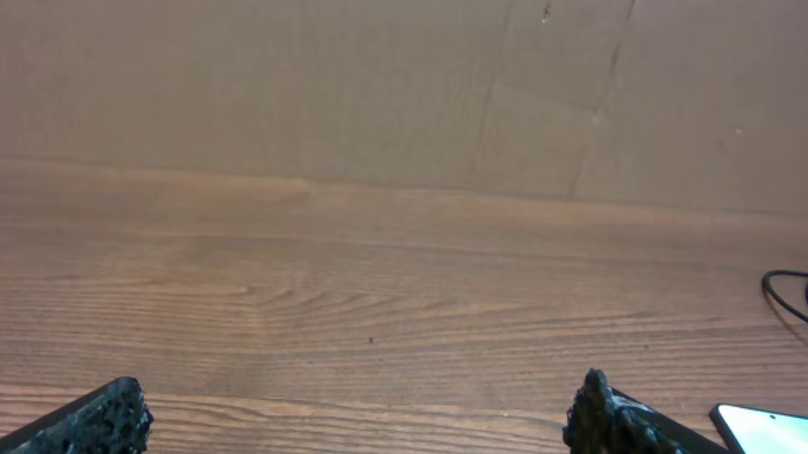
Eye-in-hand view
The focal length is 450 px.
Q1. Give me the range from the camera to the phone. Reply in plain English.
A1. Approximately 29.4 cm.

Q2. How much left-right adjustment before the fingers are lined up with the phone? Reply in plain English.
A2. Just about 26.3 cm right.

